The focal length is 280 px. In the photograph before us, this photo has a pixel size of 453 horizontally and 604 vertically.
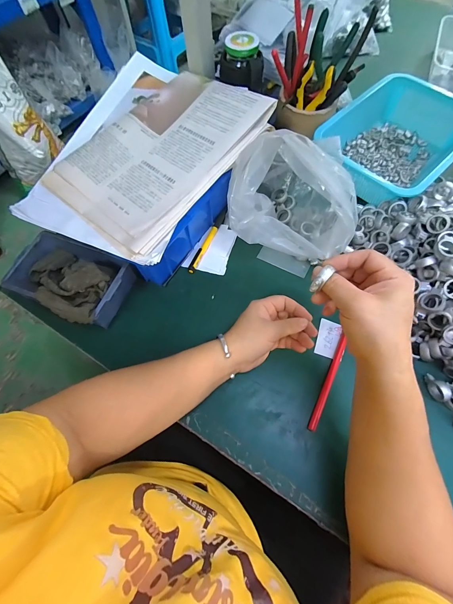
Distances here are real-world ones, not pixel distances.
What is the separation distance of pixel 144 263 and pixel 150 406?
0.533 ft

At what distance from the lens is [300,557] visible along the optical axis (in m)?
0.369

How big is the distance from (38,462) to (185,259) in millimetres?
302

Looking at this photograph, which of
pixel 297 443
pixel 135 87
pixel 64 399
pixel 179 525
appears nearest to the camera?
pixel 179 525

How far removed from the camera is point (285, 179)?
0.474m

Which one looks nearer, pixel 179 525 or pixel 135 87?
pixel 179 525

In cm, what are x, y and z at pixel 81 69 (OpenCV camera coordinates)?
(-74.9, -120.6, 143.6)

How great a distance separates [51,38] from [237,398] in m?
1.982

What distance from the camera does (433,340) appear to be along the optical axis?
1.152ft

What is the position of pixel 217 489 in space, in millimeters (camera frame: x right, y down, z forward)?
(-12, 248, 374)

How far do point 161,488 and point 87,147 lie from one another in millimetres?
433

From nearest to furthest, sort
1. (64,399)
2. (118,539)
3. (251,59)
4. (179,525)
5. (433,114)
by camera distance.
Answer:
1. (118,539)
2. (179,525)
3. (64,399)
4. (251,59)
5. (433,114)

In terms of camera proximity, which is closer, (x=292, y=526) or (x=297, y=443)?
(x=297, y=443)

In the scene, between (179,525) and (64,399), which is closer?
(179,525)

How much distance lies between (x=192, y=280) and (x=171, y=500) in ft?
0.898

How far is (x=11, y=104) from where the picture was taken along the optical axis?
1150mm

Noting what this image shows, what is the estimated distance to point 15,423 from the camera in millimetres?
233

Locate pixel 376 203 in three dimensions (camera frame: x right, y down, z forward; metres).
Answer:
(0.240, -0.158, 0.438)

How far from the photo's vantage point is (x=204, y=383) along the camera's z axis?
1.069 ft

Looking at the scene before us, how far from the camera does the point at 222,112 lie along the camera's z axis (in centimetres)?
38.1

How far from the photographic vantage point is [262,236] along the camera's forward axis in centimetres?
38.6

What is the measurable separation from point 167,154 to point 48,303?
25.0 centimetres

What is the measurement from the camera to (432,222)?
1.227 feet
